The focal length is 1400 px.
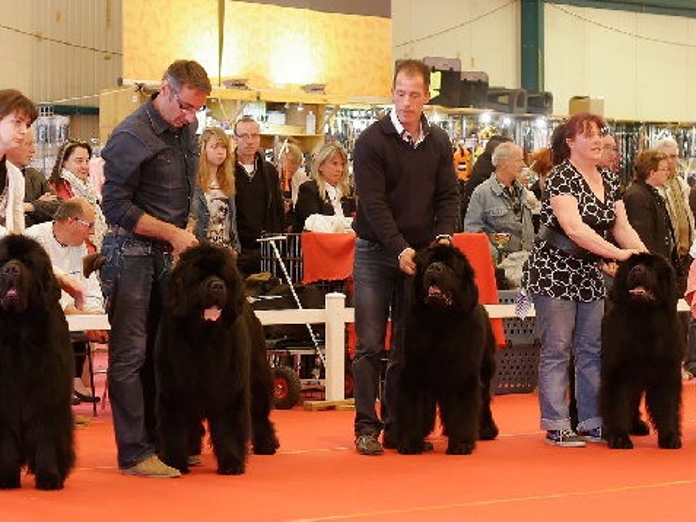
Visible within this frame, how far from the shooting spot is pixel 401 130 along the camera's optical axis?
6.46 meters

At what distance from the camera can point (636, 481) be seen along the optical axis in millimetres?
5701

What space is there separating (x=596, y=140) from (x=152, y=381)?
2423 mm

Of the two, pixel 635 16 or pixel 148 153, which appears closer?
pixel 148 153

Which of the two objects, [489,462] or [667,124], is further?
[667,124]

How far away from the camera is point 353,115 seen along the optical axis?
16.3 metres

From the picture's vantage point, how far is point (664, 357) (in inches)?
259

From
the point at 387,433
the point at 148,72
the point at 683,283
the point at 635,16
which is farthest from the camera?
the point at 635,16

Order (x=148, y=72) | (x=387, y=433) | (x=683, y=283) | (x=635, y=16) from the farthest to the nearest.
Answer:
(x=635, y=16), (x=148, y=72), (x=683, y=283), (x=387, y=433)

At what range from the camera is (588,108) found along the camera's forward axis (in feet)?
62.2

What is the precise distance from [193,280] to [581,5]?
18.5 m

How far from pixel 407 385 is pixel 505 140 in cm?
496

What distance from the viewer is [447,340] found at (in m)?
6.30

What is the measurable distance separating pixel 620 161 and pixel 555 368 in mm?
11862

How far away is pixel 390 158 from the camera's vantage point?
6.41m

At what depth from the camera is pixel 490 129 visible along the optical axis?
53.5ft

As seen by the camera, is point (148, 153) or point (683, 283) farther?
point (683, 283)

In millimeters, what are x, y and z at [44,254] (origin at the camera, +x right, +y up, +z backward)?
(-1112, 24, -5163)

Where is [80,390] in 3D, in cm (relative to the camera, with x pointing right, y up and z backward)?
(-168, -81, -886)

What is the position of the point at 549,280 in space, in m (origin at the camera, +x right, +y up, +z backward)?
(0.96, -0.09, -6.70)

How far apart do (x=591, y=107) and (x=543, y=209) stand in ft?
41.0

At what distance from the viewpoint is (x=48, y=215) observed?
28.6ft

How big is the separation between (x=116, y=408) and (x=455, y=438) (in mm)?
1654
